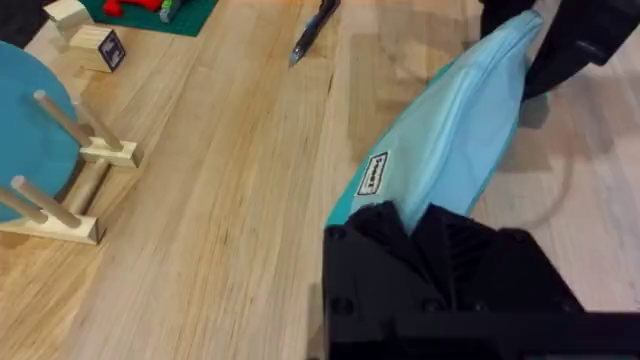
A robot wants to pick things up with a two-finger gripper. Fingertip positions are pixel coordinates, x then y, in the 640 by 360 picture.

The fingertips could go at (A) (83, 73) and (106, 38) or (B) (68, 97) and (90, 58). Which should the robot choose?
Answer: A

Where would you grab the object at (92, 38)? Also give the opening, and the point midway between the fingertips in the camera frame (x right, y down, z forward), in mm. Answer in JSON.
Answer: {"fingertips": [[75, 72], [128, 38]], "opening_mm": 61, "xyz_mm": [-208, -125, 354]}

